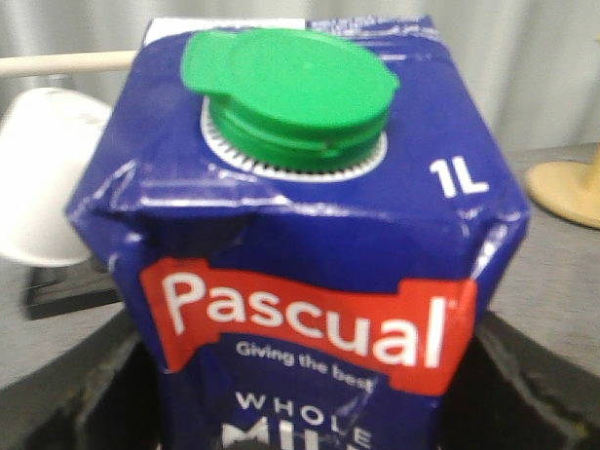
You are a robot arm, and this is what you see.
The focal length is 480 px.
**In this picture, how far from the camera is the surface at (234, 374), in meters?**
0.083 m

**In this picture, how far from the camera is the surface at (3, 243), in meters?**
0.294 m

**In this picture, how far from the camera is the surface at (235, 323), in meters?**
0.077 m

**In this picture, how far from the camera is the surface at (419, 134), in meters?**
0.076 m

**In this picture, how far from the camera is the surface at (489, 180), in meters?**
0.070 m

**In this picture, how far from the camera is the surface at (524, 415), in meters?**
0.069 m

